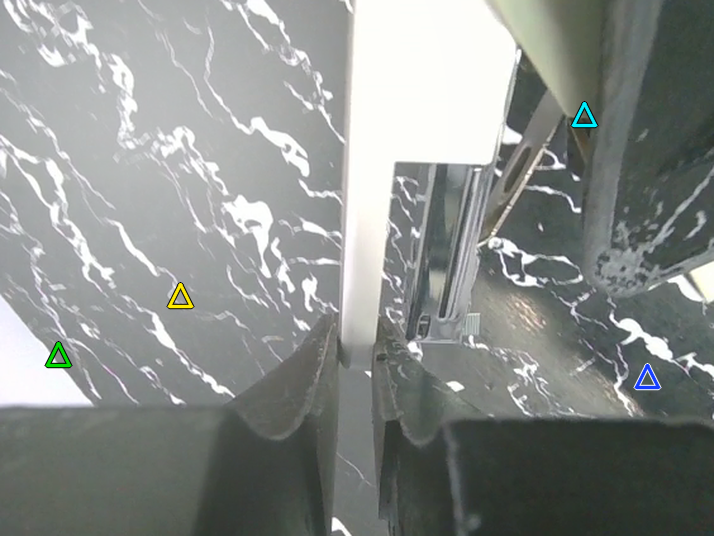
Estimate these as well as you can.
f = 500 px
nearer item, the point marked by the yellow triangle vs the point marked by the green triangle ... The point marked by the yellow triangle
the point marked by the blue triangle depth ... 0.25 m
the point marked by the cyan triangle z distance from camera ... 0.08 m
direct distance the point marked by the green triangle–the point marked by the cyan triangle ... 0.47 m
